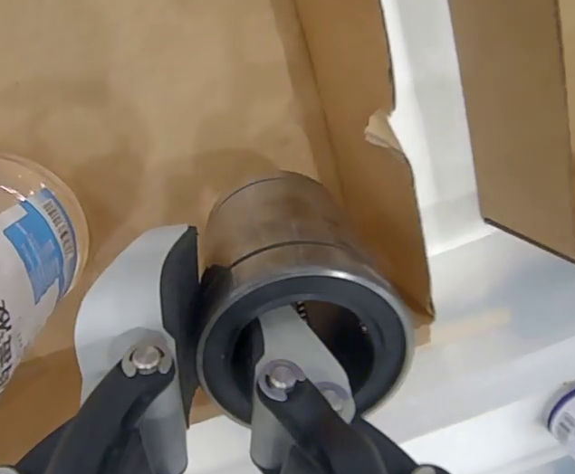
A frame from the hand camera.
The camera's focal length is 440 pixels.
How much distance separates the camera from the bearing at (298, 256)?
~0.11 m.
What's the camera depth reading for the surface at (3, 320)?
~0.09 m.
depth of the surface at (147, 4)
~0.16 m.
The surface at (508, 218): less than 0.086 m from camera?
No.
The surface at (222, 144): more than 0.4 m from the lens or not?
No.
How much more remote from the camera is the surface at (62, 281) than the surface at (402, 470)?
~0.06 m.
How far away from the viewer does the surface at (366, 316) sit?
~0.11 m.
Using depth, how far is the bearing at (298, 256) from the surface at (402, 470)?
~0.05 m.
